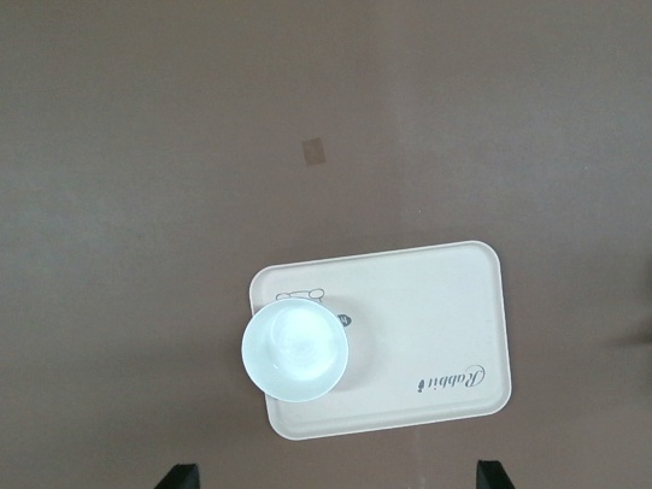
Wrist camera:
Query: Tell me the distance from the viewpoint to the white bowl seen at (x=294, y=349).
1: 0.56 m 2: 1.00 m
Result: 1
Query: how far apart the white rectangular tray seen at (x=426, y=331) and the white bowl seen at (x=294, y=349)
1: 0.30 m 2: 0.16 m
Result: 2
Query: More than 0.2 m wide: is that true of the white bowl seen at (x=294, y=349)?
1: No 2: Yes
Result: 1
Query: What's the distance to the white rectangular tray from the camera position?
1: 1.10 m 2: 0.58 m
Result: 2
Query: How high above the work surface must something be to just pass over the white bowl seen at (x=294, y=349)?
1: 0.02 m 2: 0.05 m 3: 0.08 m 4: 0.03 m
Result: 2
